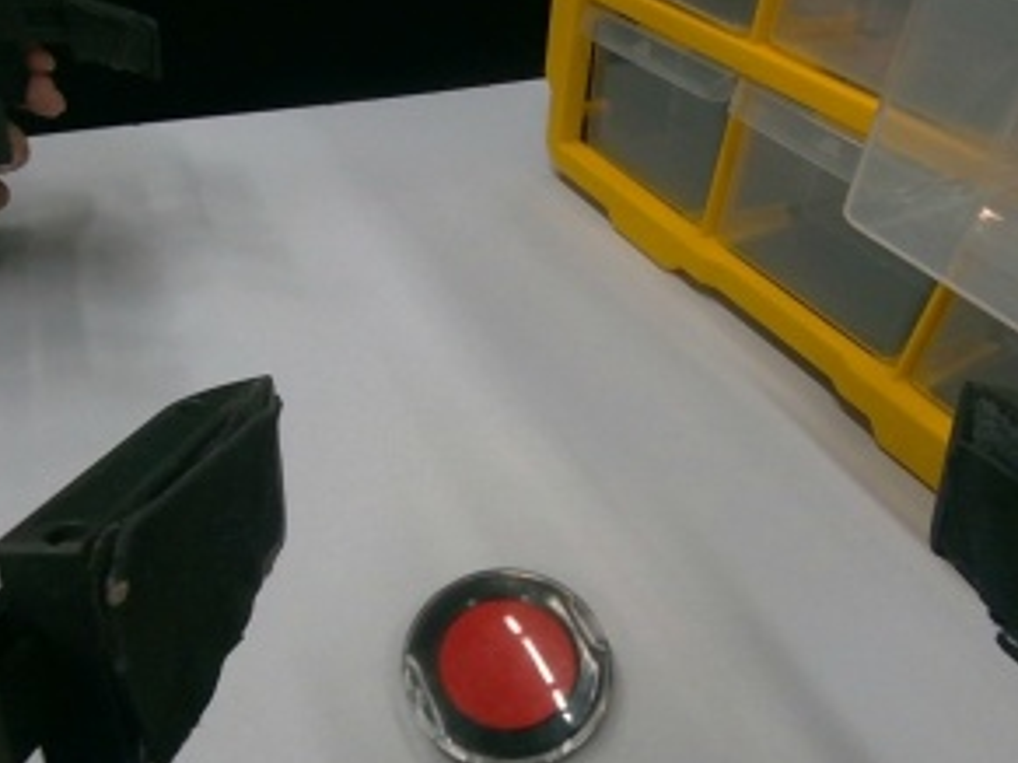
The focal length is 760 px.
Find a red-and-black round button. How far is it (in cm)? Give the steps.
Location: (509, 663)
Opposite edges: (404, 670), (610, 670)
Span in pixels = 610 − 404 = 206 px
True span ≈ 6.0 cm
Depth = focal length × true span ÷ span in pixels = 760 × 6.0 ÷ 206 = 22.1 cm
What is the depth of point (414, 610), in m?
0.24
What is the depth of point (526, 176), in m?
0.47
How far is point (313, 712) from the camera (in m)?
0.21
